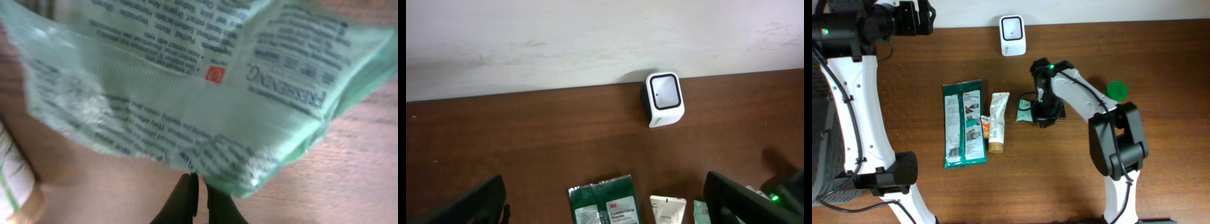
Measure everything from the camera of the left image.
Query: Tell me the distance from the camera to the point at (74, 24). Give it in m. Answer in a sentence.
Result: The point at (74, 24) sits about 0.084 m away.
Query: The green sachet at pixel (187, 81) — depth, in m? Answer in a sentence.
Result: Its depth is about 0.090 m.
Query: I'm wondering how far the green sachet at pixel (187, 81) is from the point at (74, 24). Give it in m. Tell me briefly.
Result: ~0.053 m
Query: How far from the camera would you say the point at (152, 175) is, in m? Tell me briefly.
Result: Approximately 0.147 m.
